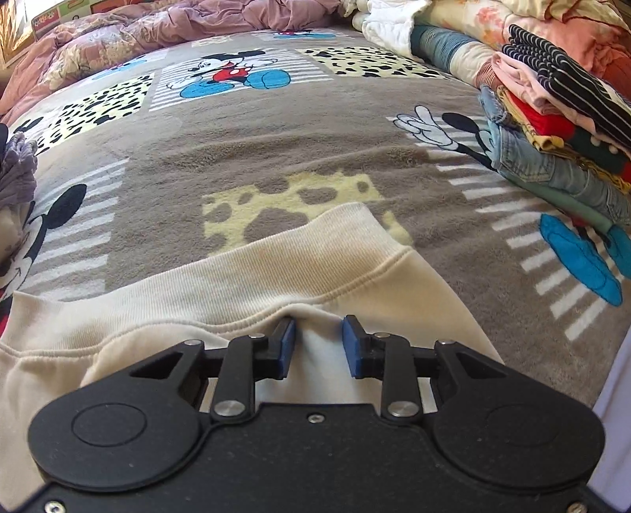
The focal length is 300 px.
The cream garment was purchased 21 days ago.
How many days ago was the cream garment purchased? The cream garment was purchased 21 days ago.
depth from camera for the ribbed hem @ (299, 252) 16.9 centimetres
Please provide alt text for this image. A black two-jawed gripper is positioned at a cream garment laid on a bed, with folded laundry nearby.
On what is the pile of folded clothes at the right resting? The pile of folded clothes is resting on the grey blanket with cartoon prints.
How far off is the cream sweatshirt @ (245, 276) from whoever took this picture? 16.2 centimetres
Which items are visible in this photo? The photo shows a cream garment, a cartoon-print blanket, stacks of folded clothes, a crumpled pink quilt and a black gripper.
